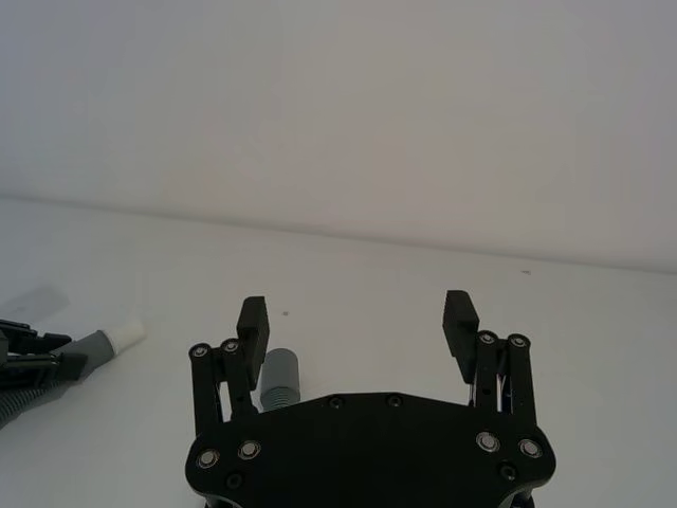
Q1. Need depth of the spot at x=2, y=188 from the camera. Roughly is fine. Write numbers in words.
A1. Fifty-seven centimetres.

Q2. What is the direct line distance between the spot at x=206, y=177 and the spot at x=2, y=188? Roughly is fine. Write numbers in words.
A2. Thirty-one centimetres.

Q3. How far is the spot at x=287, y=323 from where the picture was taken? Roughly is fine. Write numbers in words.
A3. Thirty-six centimetres.

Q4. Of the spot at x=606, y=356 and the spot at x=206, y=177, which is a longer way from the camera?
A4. The spot at x=206, y=177.

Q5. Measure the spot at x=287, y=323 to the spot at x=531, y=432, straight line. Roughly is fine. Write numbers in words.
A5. Twenty-seven centimetres.

